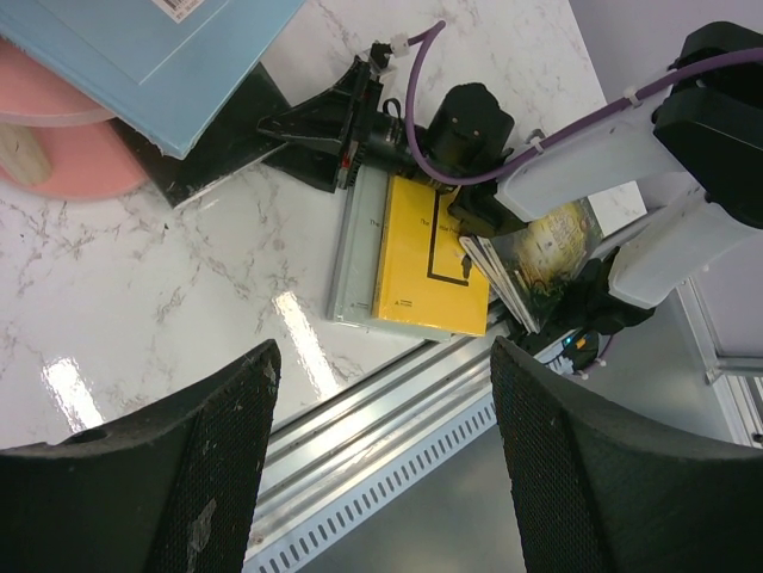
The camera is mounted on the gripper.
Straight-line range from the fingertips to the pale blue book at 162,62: 20.6 cm.
